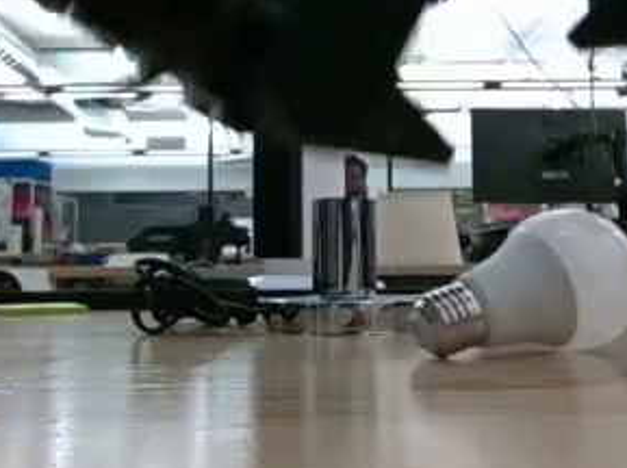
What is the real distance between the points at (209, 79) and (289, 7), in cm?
5.1
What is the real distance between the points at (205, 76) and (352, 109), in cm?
8.1
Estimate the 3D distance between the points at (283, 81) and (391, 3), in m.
0.035
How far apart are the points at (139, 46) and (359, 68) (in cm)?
9.4
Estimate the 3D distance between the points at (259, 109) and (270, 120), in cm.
1.0
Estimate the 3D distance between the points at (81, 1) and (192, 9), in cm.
3.6
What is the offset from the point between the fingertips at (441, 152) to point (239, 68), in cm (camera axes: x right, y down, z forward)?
-8.1, -2.6, -5.4
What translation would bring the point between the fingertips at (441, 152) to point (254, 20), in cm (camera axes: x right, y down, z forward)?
-7.5, -4.1, -6.0
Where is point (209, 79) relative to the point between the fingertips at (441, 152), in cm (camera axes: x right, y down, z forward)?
-9.1, -2.2, -5.4
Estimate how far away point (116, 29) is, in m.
0.231
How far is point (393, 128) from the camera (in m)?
0.277
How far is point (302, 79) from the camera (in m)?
0.180
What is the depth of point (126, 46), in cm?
24.7
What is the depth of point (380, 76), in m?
0.186
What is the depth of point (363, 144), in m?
0.270
